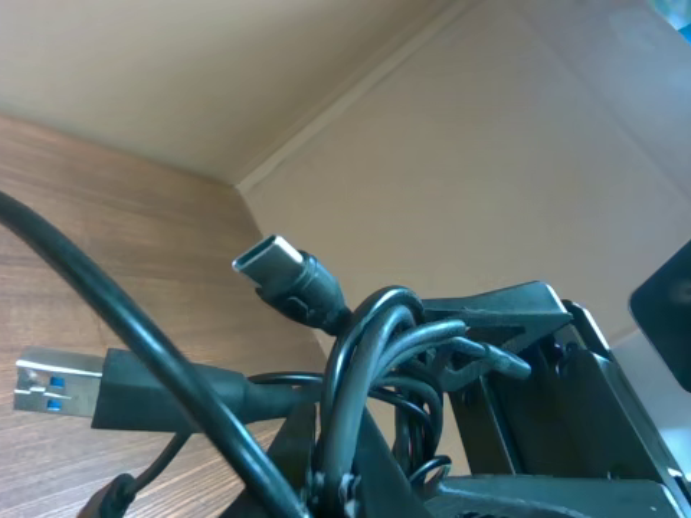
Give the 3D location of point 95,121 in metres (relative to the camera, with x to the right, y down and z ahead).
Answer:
(-0.379, -0.209, 0.694)

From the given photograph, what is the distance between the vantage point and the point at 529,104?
80.1cm

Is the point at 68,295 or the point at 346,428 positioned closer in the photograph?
the point at 346,428

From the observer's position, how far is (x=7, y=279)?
469mm

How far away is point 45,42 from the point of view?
1.817ft

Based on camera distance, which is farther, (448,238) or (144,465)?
(448,238)

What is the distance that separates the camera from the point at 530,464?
0.617 feet

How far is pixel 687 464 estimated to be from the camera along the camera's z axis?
15.9cm

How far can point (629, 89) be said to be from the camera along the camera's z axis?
2.419 feet

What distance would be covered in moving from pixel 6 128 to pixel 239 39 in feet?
1.125

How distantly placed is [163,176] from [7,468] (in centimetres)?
55.5

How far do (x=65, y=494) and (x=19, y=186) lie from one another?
0.363m

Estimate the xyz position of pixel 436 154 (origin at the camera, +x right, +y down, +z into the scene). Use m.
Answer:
(0.169, -0.193, 0.869)

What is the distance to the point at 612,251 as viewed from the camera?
74.5cm

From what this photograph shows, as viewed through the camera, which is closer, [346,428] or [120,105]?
[346,428]

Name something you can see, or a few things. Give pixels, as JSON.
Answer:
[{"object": "smaller plug", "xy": [282, 274]}, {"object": "flat plug", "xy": [61, 387]}]

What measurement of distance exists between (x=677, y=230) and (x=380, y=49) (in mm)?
589

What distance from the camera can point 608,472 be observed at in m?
0.162
